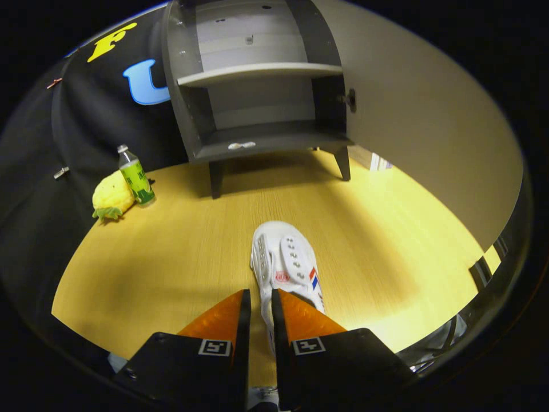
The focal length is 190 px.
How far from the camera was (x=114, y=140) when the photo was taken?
507 millimetres

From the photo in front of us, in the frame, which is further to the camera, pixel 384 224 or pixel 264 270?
pixel 384 224

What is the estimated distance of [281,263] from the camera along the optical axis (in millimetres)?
207

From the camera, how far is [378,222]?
30.9 cm

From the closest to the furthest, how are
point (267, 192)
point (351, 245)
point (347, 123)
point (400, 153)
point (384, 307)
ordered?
point (384, 307), point (400, 153), point (351, 245), point (347, 123), point (267, 192)

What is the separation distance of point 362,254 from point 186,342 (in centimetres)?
26.8

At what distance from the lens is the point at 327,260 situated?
0.258 metres

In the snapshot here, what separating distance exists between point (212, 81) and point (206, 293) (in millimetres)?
498

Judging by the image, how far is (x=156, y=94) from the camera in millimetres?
461

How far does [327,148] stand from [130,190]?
550 mm

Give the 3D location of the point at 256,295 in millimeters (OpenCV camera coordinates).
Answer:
(-22, 136, 222)

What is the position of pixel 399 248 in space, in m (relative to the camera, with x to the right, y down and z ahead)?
(0.209, 0.077, 0.253)

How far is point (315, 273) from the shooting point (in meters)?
0.197

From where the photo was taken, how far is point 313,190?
0.416m

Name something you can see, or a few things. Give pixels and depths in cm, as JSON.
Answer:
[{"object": "white sneaker", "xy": [286, 266], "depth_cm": 19.7}]

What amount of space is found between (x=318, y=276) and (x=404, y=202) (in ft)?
0.926

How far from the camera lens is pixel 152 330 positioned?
164 mm

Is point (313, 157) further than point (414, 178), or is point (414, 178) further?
point (313, 157)
